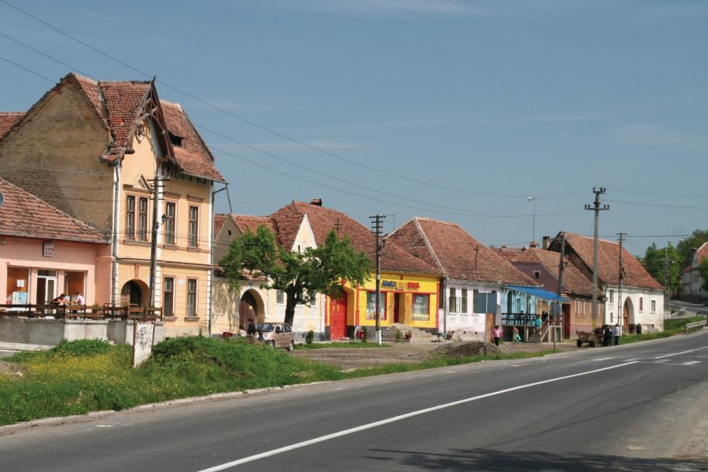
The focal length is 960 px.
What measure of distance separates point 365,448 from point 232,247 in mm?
34804

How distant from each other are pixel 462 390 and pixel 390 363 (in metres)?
12.8

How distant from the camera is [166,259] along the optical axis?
42219 millimetres

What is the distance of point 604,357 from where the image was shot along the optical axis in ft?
138

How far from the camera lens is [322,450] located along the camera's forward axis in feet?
41.5

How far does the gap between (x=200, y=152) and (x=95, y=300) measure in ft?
32.7

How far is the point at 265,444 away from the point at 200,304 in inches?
1278

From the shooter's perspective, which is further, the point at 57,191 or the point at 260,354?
the point at 57,191

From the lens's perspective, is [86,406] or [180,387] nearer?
[86,406]

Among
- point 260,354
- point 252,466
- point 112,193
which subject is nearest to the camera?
point 252,466

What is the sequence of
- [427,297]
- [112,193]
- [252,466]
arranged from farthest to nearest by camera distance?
[427,297]
[112,193]
[252,466]

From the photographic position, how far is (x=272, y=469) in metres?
11.1

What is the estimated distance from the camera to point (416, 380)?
88.8 ft

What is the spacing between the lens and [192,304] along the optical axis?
44.6 m

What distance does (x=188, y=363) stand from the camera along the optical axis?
886 inches

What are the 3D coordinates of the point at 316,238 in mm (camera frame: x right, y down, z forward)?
(-2179, 161, 56156)

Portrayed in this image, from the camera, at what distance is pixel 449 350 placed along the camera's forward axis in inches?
1631

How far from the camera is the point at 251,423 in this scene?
51.6 ft

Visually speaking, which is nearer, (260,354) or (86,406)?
(86,406)

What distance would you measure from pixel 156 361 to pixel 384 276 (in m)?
38.1

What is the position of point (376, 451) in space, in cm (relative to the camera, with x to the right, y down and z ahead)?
(30, 284, 1271)

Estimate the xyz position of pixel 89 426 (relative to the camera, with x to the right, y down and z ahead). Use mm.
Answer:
(-4257, 3068, 15484)

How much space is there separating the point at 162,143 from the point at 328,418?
27767 mm
